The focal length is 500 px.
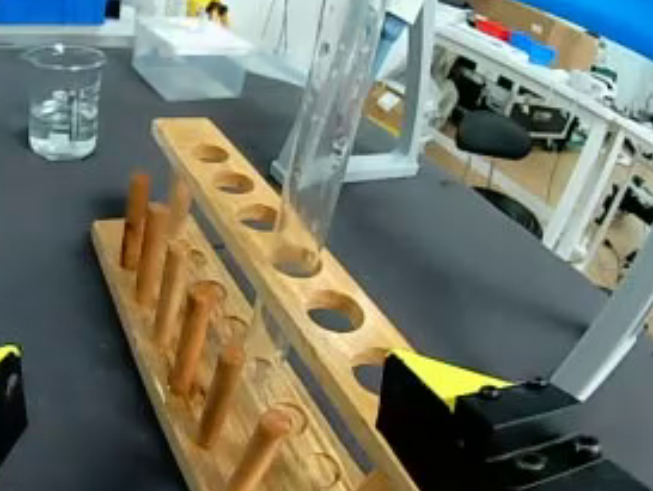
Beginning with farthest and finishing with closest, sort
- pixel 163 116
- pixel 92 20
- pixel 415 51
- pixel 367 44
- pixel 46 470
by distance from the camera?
pixel 92 20
pixel 163 116
pixel 415 51
pixel 46 470
pixel 367 44

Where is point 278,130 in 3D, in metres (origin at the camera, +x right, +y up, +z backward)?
(-0.049, 0.120, -0.520)

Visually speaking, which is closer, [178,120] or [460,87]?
[178,120]

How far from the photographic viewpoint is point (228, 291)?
28.1cm

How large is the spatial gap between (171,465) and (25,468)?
0.207 feet

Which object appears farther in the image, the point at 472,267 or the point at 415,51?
the point at 415,51

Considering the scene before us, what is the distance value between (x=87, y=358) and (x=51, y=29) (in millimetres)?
1616

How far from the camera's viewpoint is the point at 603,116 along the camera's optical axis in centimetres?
152.7

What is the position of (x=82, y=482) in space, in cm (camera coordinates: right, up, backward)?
(-9.4, -10.2, -17.6)

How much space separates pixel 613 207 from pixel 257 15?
212.6 cm

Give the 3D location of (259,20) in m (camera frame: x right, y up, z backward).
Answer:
(-0.324, 1.192, -2.484)

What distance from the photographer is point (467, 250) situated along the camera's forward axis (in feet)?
1.39

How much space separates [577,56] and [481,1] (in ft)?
2.59

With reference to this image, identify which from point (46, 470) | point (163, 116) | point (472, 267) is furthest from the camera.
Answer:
point (163, 116)

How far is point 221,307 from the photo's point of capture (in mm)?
263

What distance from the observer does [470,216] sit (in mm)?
476

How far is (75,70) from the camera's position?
0.32 metres

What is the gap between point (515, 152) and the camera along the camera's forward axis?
5.204ft

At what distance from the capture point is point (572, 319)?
37.8 cm

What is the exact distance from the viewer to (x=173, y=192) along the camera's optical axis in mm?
268

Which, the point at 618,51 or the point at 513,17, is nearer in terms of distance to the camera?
the point at 513,17

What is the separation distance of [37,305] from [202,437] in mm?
126

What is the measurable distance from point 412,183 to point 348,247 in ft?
0.51
